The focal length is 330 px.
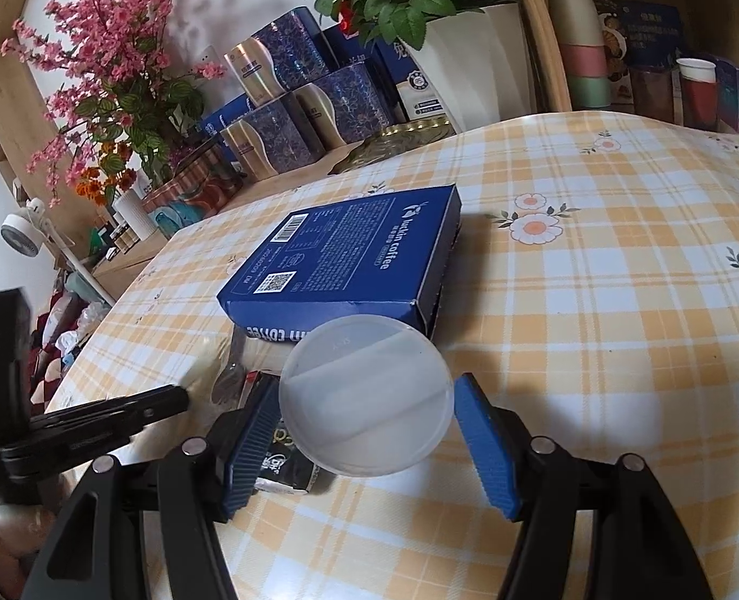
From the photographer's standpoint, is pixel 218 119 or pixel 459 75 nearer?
pixel 459 75

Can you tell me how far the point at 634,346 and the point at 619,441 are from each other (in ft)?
0.17

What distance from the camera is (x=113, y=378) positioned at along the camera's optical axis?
1.013ft

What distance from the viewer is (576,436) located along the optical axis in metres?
0.11

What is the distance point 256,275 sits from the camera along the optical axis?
23.1 centimetres

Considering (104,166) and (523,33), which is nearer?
(523,33)

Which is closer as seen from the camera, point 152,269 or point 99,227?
point 152,269

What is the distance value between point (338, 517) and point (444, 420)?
7.0 cm

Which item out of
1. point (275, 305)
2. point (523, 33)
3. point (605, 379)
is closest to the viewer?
point (605, 379)

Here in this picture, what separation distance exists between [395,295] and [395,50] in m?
0.60

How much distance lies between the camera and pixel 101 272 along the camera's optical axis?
46.85 inches

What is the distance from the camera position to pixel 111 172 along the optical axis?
0.78 m

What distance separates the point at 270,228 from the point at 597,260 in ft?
1.18

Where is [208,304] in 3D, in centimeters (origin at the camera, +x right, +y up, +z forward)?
(-17.0, -0.4, 32.4)

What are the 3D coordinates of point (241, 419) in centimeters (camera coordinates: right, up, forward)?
(-3.7, -3.5, 8.8)

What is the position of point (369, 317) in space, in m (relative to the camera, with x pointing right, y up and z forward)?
(0.000, -0.007, 0.134)

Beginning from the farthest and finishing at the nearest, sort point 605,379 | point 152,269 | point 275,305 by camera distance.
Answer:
1. point 152,269
2. point 275,305
3. point 605,379

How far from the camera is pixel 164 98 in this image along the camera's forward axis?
0.71 m

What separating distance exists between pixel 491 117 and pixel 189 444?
444mm

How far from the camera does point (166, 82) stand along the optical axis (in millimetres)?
675

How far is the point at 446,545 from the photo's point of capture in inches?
4.08

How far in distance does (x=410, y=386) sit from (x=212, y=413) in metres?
0.16

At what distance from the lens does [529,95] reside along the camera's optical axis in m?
0.34
